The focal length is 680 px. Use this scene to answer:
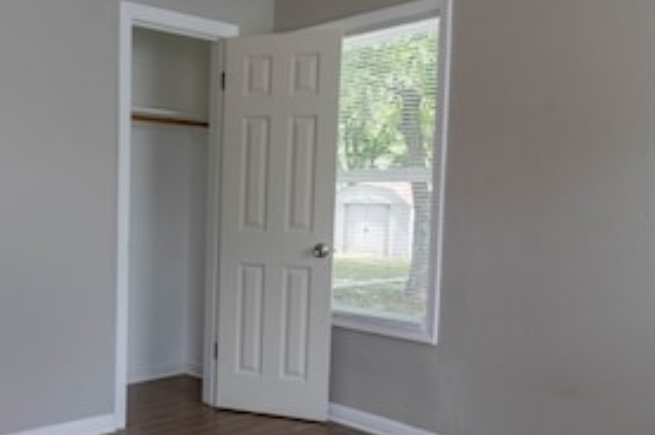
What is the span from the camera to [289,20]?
406cm

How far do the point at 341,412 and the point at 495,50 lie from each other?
196 centimetres

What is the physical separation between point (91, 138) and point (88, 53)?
0.41 metres

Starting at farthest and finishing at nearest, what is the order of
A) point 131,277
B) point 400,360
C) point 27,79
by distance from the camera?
point 131,277 > point 400,360 > point 27,79

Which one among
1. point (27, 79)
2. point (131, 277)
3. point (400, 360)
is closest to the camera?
point (27, 79)

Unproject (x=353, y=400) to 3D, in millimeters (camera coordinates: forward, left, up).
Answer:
(3739, -113, -997)

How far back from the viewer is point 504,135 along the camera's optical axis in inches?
129

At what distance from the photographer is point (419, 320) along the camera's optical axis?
3581 millimetres

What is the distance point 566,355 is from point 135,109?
271 cm

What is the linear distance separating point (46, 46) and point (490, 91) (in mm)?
2023

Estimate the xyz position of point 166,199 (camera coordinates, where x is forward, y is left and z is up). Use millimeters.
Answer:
(4433, 1089, 119)

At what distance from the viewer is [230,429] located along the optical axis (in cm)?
350

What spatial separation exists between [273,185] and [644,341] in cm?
182

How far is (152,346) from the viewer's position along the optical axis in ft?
14.3

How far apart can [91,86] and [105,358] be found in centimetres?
136

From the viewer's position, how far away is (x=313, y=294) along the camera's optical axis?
12.1 ft

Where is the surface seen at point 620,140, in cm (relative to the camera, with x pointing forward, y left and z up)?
(299, -107, 28)

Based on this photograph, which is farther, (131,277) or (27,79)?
(131,277)

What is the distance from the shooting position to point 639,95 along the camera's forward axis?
295 cm

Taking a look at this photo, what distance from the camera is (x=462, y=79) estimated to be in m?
3.41

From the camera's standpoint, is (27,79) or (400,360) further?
(400,360)

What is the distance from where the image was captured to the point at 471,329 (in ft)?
11.0

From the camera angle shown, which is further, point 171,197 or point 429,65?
point 171,197
